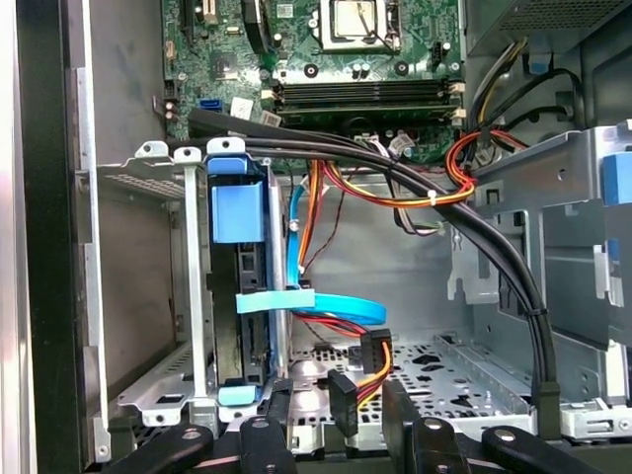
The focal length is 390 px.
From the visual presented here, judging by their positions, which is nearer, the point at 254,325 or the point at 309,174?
the point at 254,325

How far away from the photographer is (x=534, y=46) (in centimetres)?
31.9

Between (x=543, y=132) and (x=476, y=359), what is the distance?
202 millimetres

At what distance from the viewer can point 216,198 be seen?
0.177 metres

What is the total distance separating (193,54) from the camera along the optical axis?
0.318m

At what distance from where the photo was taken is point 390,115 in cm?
29.6

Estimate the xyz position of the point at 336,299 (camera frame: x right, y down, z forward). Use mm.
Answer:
(9, 26, 174)

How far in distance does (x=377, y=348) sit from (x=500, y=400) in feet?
0.249

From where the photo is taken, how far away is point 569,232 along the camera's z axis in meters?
0.199

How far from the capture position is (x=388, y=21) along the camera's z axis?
31.6 centimetres

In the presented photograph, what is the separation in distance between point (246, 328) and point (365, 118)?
0.603ft

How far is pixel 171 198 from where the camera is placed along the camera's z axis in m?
0.313

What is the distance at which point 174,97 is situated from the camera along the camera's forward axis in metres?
0.311

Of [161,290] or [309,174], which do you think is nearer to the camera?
[309,174]

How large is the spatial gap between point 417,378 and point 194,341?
146mm

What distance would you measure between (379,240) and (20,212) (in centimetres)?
31.1

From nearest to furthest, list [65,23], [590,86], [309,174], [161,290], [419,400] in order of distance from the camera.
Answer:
[65,23] < [419,400] < [309,174] < [161,290] < [590,86]

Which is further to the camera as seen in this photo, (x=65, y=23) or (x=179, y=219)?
(x=179, y=219)

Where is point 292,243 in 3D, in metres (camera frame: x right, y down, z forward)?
(-0.016, 0.001, 0.260)

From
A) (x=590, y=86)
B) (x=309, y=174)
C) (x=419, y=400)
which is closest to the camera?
(x=419, y=400)

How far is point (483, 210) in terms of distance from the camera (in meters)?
0.296

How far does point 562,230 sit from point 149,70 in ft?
0.980

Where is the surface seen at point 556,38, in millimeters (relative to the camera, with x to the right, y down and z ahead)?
(190, -162, 306)
